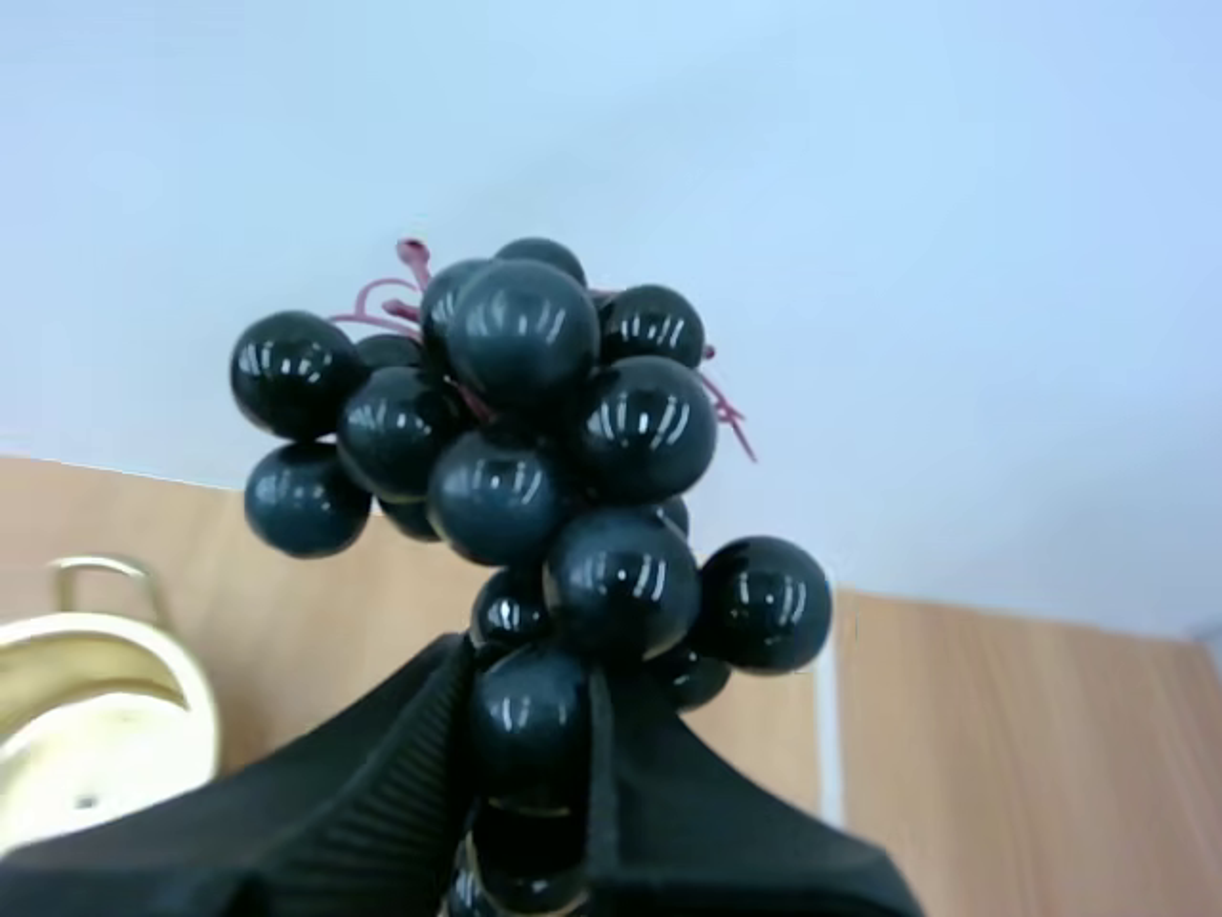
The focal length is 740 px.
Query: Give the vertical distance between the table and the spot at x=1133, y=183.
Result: 31.5 cm.
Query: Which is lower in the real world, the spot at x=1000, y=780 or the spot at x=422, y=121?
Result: The spot at x=1000, y=780.
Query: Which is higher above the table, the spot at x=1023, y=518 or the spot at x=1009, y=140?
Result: The spot at x=1009, y=140.
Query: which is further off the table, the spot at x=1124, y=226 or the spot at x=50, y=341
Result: The spot at x=1124, y=226.
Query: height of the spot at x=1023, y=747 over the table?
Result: 0.0 cm.
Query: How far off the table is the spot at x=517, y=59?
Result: 32.5 cm.
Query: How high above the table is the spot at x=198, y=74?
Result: 30.4 cm.
